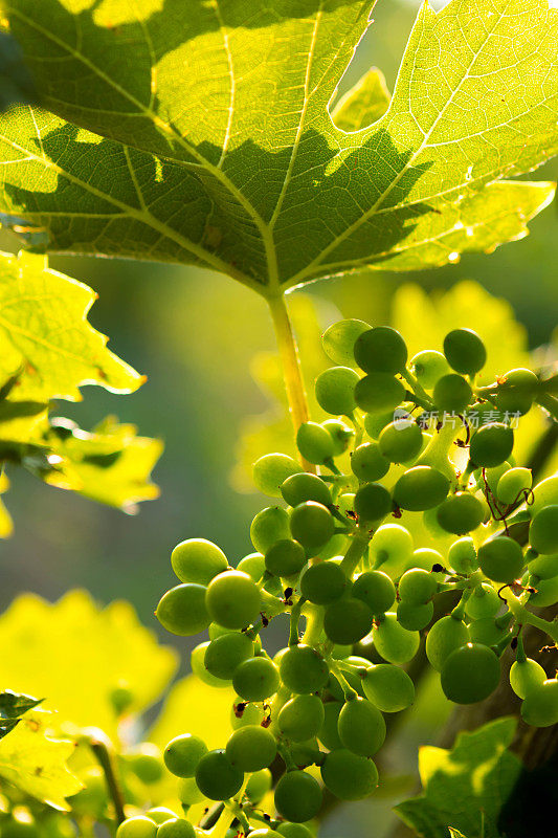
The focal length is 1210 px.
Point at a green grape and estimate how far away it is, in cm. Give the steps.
Pixel: (361, 727)
Endpoints: (354, 699), (369, 755)
Apparent size = sqrt((369 - 354)**2 + (755 - 699)**2) = 58 px
Actual size ~ 1.1 cm
Distance from the camera = focal length * actual size / apparent size = 1210 * 1.1 / 58 = 22.9 cm
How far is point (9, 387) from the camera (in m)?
0.280
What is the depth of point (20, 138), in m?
0.267
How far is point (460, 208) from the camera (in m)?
0.274
